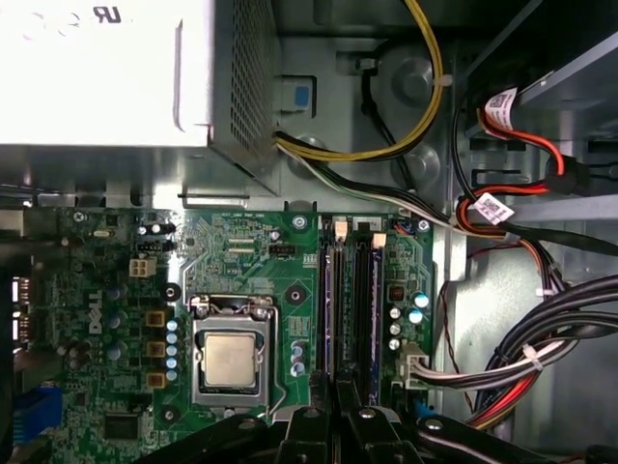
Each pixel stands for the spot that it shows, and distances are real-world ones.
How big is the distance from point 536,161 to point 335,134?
122mm

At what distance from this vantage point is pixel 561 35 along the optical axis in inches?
5.49

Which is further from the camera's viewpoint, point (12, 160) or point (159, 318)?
point (159, 318)

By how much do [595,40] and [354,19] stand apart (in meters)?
0.126

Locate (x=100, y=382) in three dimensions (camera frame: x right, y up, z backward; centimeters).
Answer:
(-12.7, -8.9, -23.0)

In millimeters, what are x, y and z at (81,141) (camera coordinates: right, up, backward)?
(-51, 21, -85)

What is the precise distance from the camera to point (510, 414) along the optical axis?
17.6 centimetres

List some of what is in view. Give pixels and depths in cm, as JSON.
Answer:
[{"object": "processor", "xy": [232, 359], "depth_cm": 22.2}]

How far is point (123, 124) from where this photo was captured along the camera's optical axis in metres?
0.085

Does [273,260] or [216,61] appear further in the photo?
[273,260]

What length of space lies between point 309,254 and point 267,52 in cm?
11.0

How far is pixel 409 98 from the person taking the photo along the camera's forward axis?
23.2cm

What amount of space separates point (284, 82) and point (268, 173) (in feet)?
0.256

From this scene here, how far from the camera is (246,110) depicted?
128mm

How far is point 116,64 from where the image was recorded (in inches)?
3.31

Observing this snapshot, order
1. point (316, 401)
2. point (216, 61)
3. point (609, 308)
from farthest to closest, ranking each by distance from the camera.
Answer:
point (609, 308) > point (316, 401) > point (216, 61)

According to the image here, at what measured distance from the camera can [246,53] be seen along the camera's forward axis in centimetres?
12.3

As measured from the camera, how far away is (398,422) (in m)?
0.106
